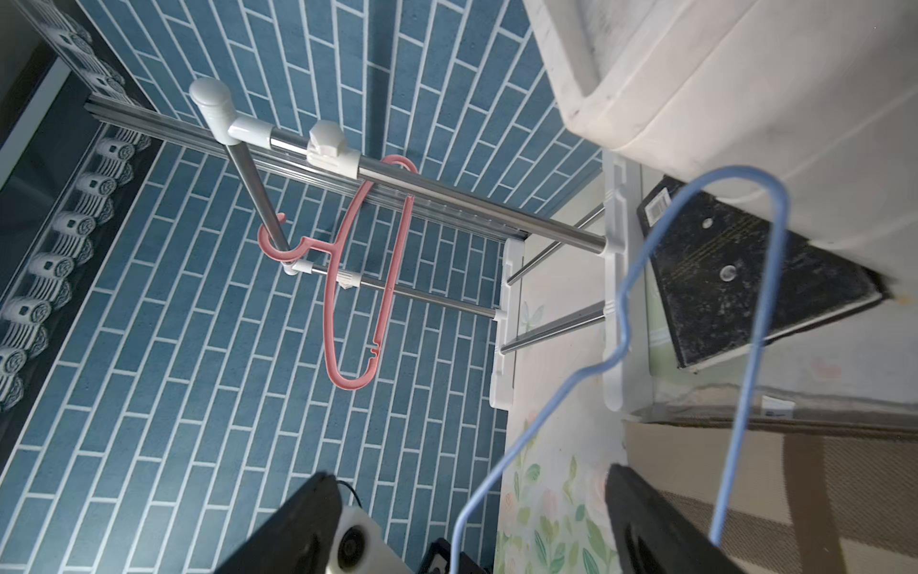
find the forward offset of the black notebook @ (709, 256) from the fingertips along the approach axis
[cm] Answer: approximately 25.0 cm
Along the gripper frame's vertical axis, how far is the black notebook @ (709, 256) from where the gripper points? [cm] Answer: down 2.3 cm
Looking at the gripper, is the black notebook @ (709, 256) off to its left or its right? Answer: right
